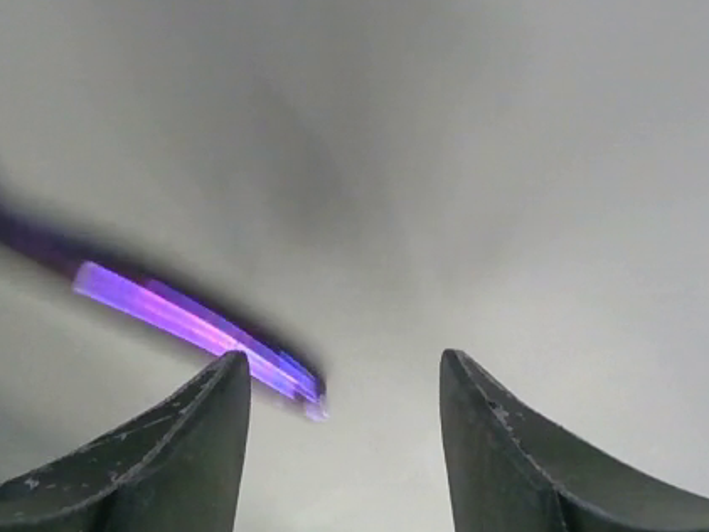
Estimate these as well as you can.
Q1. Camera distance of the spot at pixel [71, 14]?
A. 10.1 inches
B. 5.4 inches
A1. B

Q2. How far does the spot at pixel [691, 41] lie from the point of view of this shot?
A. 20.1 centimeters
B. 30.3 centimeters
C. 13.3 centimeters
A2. C

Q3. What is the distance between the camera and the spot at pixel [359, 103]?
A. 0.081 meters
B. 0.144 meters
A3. B

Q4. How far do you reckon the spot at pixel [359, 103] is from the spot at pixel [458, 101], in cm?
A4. 2.1 centimeters

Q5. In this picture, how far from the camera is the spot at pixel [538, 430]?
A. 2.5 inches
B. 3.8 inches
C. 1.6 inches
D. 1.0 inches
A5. B

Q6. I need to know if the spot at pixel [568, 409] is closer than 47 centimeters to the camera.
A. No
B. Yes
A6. B

